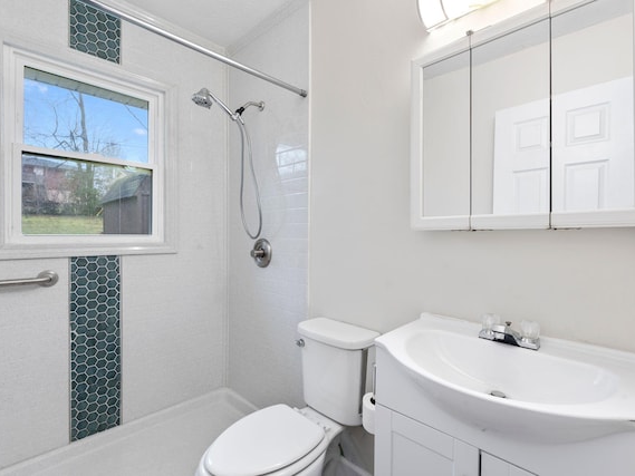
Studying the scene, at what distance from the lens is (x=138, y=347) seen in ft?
6.21

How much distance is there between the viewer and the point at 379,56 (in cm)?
135

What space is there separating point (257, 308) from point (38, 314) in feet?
3.51

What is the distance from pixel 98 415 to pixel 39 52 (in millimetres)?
1877

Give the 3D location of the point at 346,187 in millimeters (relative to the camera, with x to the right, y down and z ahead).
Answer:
(139, -237, 1491)

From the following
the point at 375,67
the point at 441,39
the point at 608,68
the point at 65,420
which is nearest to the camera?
the point at 608,68

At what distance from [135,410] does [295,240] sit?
1376 mm

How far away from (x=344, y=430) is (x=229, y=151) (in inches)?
72.4

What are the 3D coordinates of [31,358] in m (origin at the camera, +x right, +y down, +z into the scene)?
(-1.37, 0.58, 1.57)

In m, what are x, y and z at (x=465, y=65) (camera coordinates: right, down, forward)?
(0.51, -0.59, 1.08)

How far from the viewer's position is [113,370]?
1805 millimetres

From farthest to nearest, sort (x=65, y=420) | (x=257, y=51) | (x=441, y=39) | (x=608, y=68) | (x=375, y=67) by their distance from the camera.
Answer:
(x=257, y=51)
(x=65, y=420)
(x=375, y=67)
(x=441, y=39)
(x=608, y=68)

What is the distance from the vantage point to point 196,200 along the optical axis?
2.12 metres

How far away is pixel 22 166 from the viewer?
1.56 m

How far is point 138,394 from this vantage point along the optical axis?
6.22 feet

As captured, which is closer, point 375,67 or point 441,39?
point 441,39

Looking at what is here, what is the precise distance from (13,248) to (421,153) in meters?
1.86

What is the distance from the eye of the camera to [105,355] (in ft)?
5.84

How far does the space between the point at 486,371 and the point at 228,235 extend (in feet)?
5.88

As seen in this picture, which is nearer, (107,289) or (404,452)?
(404,452)

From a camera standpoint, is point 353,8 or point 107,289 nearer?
point 353,8

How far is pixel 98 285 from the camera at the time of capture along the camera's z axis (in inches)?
69.1

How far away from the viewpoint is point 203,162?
2149 millimetres
